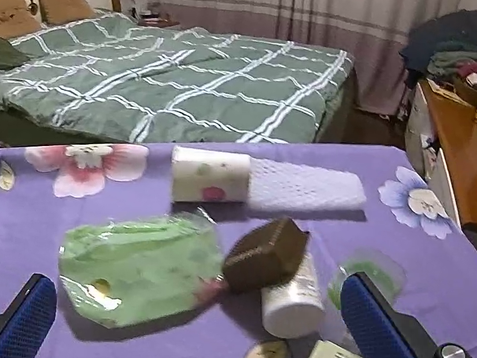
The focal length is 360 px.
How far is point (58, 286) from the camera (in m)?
0.294
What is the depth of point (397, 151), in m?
0.500
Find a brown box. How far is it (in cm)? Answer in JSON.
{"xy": [266, 255], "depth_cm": 26.0}
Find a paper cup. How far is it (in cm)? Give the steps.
Position in the image: (209, 174)
Edge pixels: (171, 174), (250, 176)
Size in the image = sqrt((250 - 171)**2 + (176 - 174)**2) = 79 px
Real size ~ 8.5 cm
Depth = focal length * real size / size in the image = 360 * 8.5 / 79 = 38.7 cm
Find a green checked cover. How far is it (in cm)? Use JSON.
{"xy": [150, 79], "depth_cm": 136.4}
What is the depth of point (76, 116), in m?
1.085
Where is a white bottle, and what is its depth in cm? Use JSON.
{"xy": [294, 298], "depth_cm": 24.1}
